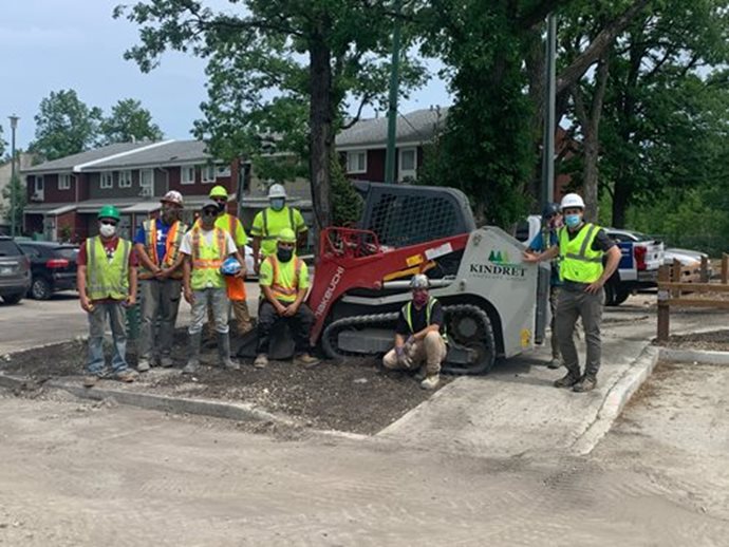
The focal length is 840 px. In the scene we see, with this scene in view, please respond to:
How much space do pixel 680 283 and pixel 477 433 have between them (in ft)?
18.9

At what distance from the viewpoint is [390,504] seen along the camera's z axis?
556 cm

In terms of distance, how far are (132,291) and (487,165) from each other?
17.7ft

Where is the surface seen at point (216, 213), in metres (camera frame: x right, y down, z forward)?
(-1.68, -0.68, 9.53)

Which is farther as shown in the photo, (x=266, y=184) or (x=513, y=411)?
(x=266, y=184)

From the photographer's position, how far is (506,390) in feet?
29.0

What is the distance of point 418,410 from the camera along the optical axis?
803 centimetres

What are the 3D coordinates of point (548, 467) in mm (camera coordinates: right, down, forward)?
(1422, 1496, 6492)

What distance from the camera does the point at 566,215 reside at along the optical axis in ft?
29.0

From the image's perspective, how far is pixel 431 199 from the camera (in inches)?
386

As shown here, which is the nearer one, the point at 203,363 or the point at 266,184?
the point at 203,363

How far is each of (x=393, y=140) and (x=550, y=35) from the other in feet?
10.9

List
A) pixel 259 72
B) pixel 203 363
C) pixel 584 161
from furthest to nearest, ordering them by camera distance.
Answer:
pixel 259 72 > pixel 584 161 > pixel 203 363

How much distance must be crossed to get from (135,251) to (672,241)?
1370 inches

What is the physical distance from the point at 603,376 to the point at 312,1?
613 centimetres

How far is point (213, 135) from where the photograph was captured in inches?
1373

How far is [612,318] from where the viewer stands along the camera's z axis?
15578mm

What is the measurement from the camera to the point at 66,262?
21.5 metres

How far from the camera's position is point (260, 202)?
4409cm

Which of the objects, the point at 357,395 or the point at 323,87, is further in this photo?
the point at 323,87

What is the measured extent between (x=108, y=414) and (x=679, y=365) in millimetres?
7058

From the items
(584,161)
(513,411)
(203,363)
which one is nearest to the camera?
(513,411)

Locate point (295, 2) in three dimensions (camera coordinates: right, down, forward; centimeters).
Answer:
(-96, -376, 1166)
